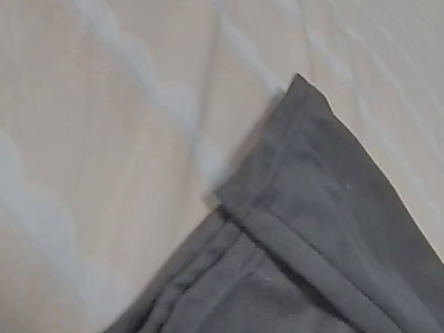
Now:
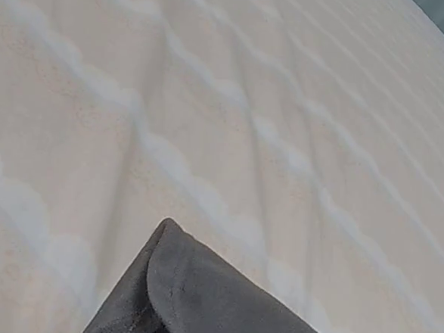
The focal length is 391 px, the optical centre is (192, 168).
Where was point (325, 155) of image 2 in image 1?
[362, 71]
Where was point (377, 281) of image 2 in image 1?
[402, 181]
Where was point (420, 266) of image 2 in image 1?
[436, 181]
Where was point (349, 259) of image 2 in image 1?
[381, 157]
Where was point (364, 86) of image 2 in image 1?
[393, 26]
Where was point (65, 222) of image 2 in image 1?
[171, 72]
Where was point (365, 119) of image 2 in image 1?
[394, 52]
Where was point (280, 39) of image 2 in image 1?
out of view
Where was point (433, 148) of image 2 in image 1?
out of view
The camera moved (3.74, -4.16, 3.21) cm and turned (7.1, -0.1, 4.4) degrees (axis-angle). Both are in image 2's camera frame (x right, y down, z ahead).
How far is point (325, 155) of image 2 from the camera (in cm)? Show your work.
Match in image 1: (362, 71)
Lens distortion: too large to triangulate
Depth by eye ≈ 27.0 cm
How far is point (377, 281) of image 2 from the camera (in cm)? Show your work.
Match in image 1: (402, 181)
Lens distortion: too large to triangulate
Depth by eye ≈ 22.6 cm
